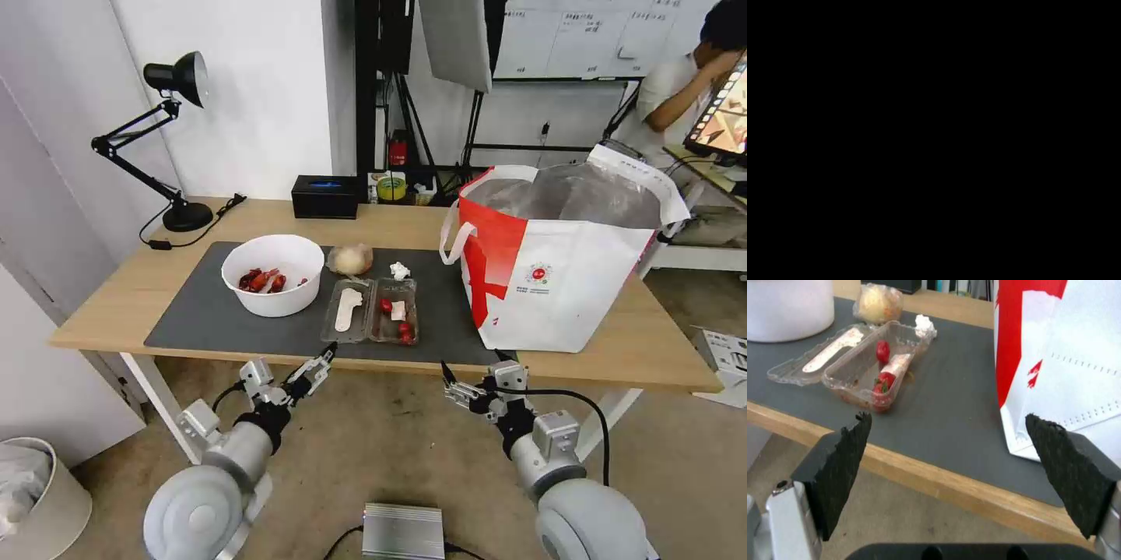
> What depth would a depth sensor at the camera report for the surface at <756, 365>, in centimeters?
30.2
> Depth reading at the takeout bag at pixel <1059, 358>, in centimeters?
17.5
> Give the depth of the small tissue ball at pixel <925, 325> relative to the camera. Report lengths in centimeters.
41.3
> what depth is the beige wrap ball at pixel <877, 304> at
Report lengths in centimeters.
42.5
